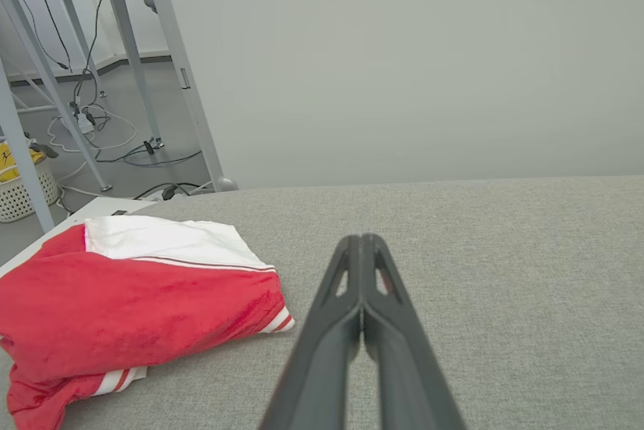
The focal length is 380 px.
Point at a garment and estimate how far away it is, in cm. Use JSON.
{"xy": [140, 289], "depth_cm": 26.4}
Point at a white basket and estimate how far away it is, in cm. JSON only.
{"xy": [1, 200], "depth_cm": 114.3}
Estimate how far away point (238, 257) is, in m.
0.34
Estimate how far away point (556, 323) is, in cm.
26.8
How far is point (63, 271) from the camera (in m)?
0.25
